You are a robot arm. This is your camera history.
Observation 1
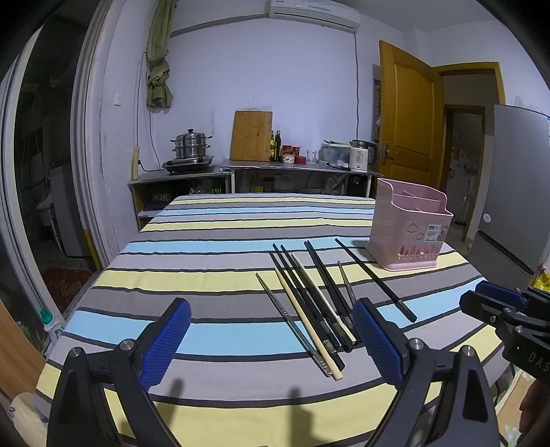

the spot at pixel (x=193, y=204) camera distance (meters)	0.62
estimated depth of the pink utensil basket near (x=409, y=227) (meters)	0.29
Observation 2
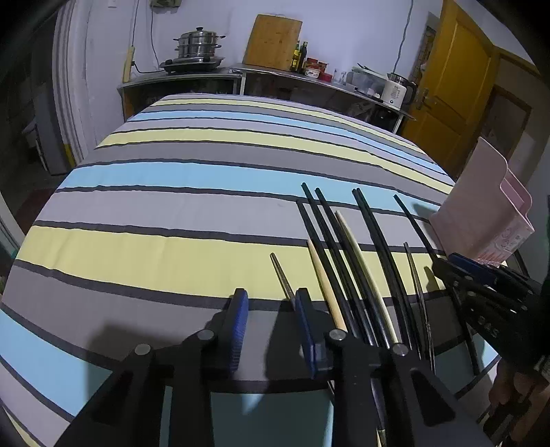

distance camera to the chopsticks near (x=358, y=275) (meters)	0.15
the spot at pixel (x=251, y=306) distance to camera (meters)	0.13
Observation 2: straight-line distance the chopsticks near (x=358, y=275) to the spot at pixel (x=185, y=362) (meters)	0.13
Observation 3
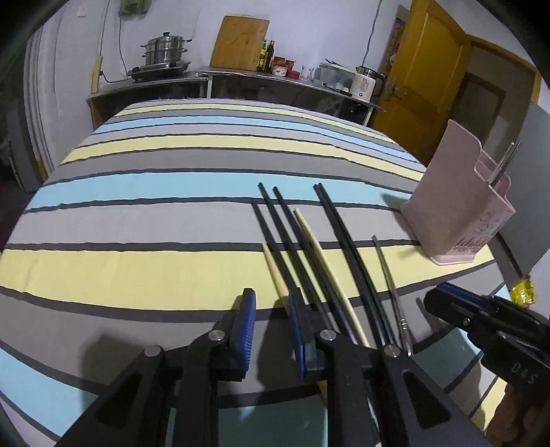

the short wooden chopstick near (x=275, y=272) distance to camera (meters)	0.14
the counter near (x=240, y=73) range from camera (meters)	0.88
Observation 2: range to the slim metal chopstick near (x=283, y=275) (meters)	0.14
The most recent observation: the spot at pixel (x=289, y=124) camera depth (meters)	0.36
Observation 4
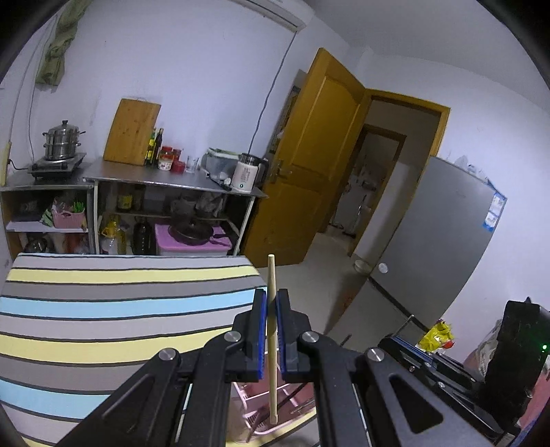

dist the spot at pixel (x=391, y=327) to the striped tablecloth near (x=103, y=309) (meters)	1.25
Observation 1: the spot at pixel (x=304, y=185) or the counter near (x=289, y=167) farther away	spot at pixel (x=304, y=185)
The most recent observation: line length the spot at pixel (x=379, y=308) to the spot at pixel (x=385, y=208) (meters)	2.04
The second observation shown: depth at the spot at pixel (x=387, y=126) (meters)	1.21
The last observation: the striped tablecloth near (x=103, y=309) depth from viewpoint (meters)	0.31
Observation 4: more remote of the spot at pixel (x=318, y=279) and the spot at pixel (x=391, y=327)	spot at pixel (x=318, y=279)
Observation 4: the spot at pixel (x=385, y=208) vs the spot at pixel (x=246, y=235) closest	spot at pixel (x=246, y=235)
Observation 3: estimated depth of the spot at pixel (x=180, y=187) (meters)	0.18
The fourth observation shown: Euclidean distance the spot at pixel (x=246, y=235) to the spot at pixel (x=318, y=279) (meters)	0.93
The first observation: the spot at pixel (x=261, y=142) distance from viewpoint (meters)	1.59
